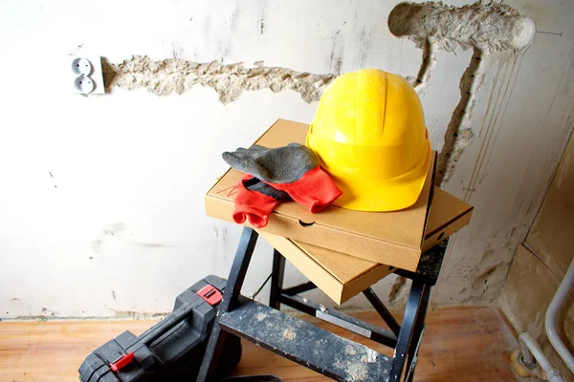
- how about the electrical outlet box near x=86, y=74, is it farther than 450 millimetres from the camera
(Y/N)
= Y
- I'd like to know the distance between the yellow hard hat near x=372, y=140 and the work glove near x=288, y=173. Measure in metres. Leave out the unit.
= 0.144
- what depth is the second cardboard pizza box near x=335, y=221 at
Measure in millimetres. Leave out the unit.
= 835
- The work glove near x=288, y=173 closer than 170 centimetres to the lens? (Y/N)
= Y
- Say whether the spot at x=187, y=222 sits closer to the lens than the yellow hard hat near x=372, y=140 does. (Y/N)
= N
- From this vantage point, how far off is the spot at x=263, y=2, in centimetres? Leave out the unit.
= 106.5
